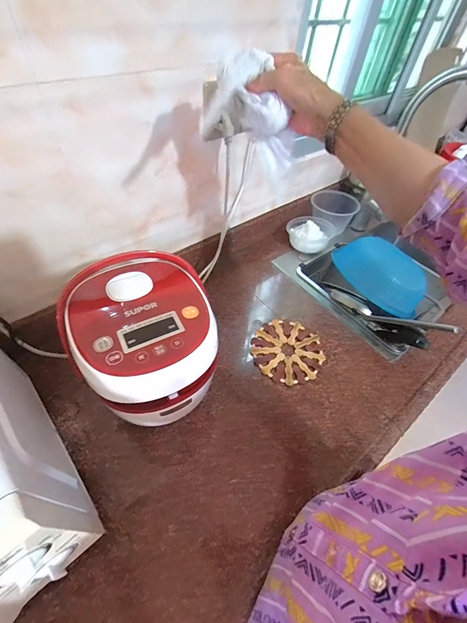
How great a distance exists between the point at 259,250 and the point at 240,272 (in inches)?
4.29

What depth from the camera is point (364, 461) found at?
0.523 m

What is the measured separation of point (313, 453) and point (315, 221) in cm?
62.7

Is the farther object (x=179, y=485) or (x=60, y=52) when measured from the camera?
(x=179, y=485)

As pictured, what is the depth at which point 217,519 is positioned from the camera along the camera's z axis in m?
0.457

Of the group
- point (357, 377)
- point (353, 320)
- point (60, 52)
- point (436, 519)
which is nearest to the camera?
point (436, 519)

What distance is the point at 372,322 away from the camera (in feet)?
2.306

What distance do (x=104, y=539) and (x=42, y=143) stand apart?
578mm

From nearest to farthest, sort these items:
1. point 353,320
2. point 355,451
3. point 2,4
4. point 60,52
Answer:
point 2,4, point 60,52, point 355,451, point 353,320

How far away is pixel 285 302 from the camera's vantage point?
74.5 cm

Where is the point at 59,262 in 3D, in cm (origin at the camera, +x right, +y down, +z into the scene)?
(-32.1, -9.0, 54.4)

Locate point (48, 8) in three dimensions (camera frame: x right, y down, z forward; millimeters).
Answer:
(-209, -341, 332)

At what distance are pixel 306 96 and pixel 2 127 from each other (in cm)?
37.7

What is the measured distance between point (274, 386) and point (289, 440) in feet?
0.344

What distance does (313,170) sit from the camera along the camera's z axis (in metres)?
0.837

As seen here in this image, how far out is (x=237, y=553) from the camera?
43.2 cm

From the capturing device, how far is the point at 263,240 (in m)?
0.864

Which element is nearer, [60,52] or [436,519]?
[436,519]

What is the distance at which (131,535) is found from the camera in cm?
44.1

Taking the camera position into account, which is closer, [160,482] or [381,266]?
[160,482]

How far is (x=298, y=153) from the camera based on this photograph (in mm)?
812

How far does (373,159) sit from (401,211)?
0.065 m

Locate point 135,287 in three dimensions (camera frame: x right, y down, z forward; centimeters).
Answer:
(-14.7, -3.6, 44.4)
